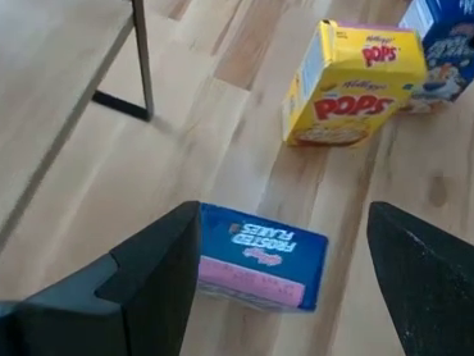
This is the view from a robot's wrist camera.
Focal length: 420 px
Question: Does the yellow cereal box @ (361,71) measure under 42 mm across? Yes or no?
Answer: no

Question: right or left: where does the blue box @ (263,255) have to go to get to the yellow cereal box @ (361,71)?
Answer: right

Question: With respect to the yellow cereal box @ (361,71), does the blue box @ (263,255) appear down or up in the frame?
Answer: down

